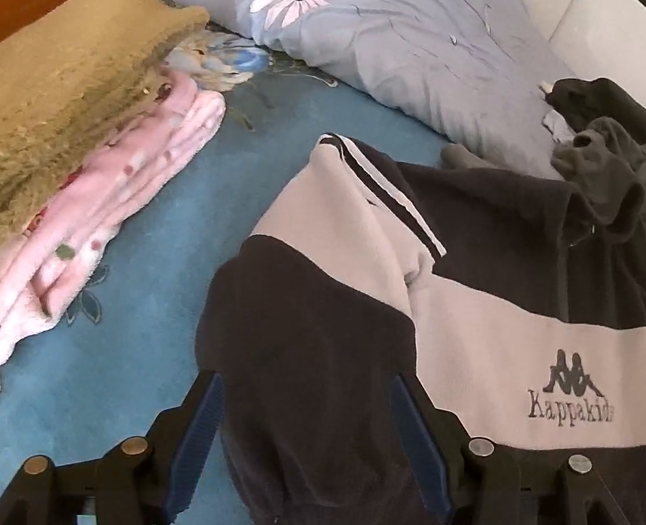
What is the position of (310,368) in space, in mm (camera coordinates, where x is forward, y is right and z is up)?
(192, -6, -59)

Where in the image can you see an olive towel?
(7, 118)

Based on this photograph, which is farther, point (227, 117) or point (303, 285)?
point (227, 117)

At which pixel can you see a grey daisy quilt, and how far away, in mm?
(385, 8), 489 mm

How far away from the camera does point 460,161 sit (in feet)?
1.117

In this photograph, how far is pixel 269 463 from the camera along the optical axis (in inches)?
6.59

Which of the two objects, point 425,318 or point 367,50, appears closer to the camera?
point 425,318

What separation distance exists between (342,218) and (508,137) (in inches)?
11.05

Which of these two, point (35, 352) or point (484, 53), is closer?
point (35, 352)

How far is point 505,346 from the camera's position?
0.246 meters

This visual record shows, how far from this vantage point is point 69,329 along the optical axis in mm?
192

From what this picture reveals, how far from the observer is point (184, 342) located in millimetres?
211

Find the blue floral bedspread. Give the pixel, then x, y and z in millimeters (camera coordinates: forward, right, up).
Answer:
(159,292), at (224, -110, -20)

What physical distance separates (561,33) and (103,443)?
1.726 m

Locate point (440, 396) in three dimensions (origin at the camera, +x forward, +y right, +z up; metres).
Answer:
(0.214, 0.078, -0.087)

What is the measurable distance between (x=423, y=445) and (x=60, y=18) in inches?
12.29

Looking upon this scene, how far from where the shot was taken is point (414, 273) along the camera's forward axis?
0.256m

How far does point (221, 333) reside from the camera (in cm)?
19.9

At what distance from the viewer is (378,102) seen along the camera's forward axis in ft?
1.366

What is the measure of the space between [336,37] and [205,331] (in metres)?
0.388
